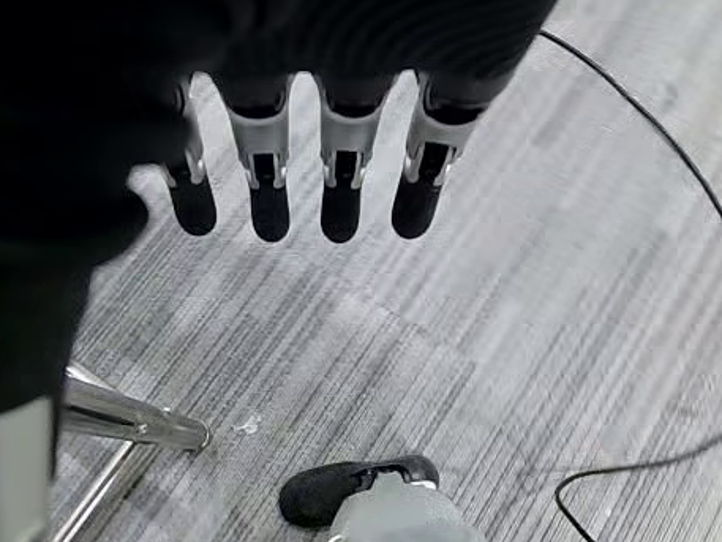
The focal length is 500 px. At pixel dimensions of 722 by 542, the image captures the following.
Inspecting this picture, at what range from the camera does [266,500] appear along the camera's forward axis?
1.855 feet

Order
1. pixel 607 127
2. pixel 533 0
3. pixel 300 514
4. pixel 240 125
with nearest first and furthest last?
pixel 533 0, pixel 240 125, pixel 300 514, pixel 607 127

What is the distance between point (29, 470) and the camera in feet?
0.181

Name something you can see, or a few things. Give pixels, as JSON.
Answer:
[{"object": "table leg", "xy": [127, 427]}]

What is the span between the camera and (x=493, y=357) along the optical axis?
65.8cm

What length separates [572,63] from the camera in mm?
839

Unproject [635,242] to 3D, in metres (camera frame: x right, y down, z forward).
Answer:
(0.368, -0.035, 0.736)

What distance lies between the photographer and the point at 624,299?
0.706m

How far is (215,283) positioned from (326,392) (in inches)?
8.22

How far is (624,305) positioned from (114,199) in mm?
747

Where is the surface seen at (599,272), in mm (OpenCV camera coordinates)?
(315, 5, 717)

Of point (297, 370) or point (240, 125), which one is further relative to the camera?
point (297, 370)

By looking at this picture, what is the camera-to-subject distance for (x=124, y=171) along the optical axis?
5.7cm

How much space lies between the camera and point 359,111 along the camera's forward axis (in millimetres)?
143

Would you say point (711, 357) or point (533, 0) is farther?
point (711, 357)

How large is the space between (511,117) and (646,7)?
0.992ft

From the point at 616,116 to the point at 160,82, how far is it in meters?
0.869

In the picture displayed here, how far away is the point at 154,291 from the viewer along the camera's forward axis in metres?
0.642
